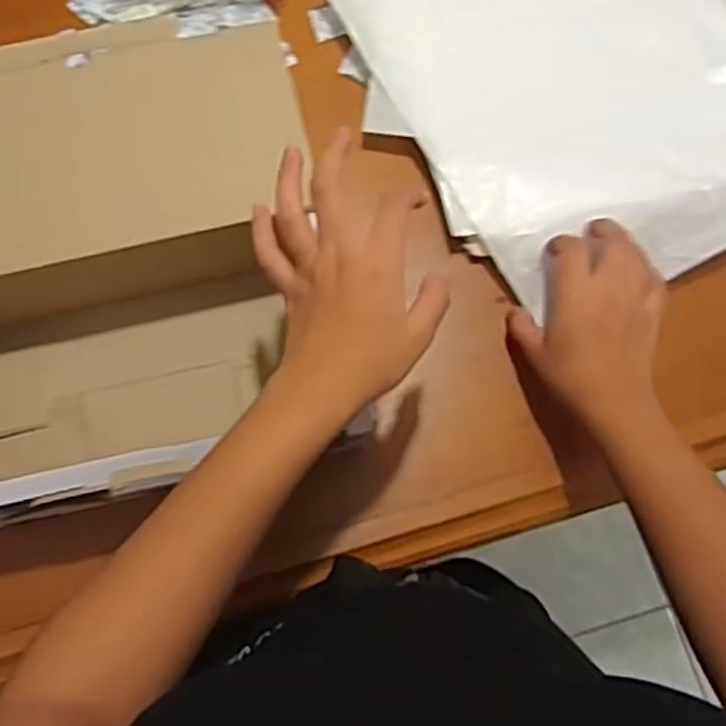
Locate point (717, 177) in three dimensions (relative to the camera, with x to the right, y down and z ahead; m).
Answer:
(0.257, -0.136, 0.626)

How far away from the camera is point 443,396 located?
61.1cm

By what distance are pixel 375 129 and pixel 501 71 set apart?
111 millimetres

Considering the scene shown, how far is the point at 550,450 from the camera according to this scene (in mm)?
609

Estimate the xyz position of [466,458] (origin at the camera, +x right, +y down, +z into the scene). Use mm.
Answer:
(72, 67, 600)

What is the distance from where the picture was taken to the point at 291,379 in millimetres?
424

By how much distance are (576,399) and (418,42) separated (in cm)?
31.1

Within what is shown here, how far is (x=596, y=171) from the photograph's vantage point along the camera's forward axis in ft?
2.070

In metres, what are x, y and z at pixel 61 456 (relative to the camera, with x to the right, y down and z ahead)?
(-0.220, 0.069, 0.585)

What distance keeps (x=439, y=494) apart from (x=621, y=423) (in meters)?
0.140

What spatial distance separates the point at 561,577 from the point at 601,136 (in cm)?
85.8

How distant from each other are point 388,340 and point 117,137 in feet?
0.957

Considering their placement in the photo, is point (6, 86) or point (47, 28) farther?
point (47, 28)

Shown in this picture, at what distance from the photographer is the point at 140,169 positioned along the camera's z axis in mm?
597

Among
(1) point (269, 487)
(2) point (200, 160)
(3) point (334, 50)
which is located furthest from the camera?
(3) point (334, 50)

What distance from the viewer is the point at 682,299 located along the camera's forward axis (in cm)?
62.8

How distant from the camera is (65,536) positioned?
1.947 feet

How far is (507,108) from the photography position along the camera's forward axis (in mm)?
644

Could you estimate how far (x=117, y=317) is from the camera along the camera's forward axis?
0.627 metres

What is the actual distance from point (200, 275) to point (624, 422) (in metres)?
0.320

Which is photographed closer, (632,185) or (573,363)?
(573,363)

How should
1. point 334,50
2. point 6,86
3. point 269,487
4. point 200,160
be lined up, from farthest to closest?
1. point 334,50
2. point 200,160
3. point 6,86
4. point 269,487

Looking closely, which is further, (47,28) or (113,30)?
(47,28)
